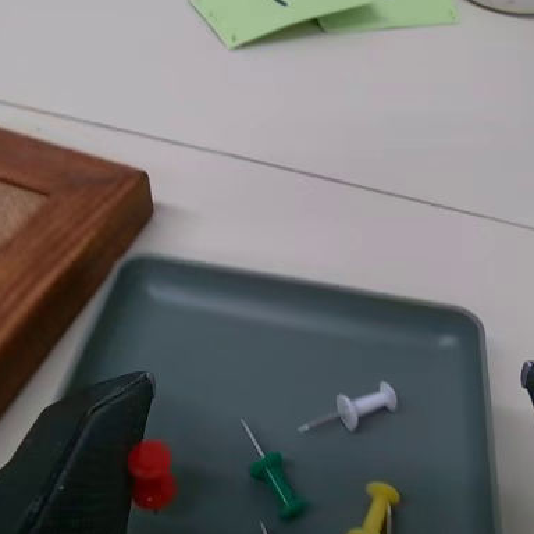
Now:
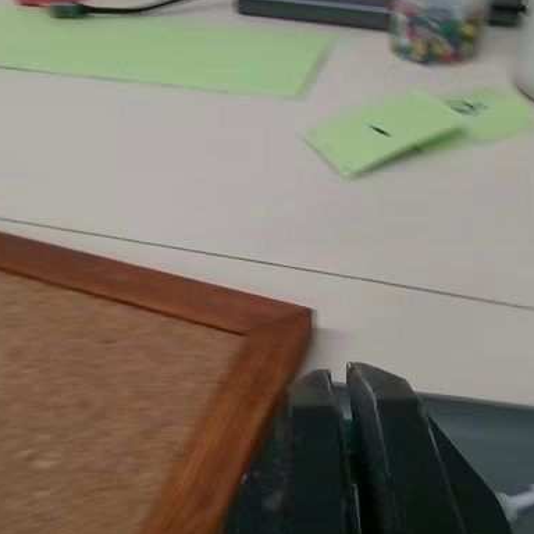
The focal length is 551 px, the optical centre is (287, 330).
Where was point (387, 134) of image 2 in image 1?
[284, 4]
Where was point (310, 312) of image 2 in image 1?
[142, 176]
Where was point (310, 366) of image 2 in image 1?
[139, 244]
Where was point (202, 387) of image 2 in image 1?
out of view
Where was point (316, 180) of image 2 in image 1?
[193, 47]
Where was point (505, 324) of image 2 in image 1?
[386, 215]
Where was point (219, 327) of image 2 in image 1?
[17, 184]
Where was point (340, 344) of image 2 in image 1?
[181, 221]
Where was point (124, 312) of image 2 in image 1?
out of view
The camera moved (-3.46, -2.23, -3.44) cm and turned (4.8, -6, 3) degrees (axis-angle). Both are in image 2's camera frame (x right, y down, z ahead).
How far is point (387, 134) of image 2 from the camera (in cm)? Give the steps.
Match in image 1: (284, 4)
Lens distortion: too large to triangulate
Estimated depth ≈ 29.2 cm
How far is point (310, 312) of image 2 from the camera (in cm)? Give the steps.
Match in image 1: (142, 176)
Lens distortion: small
Corrected for the turn = (142, 176) rotated by (-4.8, 6, -3) degrees = (198, 233)
Shift in x = 198 - 310 = -112 px
Pixels from centre = 198 - 287 = -89 px
Depth = (focal length · move right - pixels from centre · move ahead) / shift = (551 · (-3.46) - (-89) · (-3.44)) / (-112) = (-1906.46 - 306.16) / (-112) = -2212.62 / (-112) = 19.8 cm
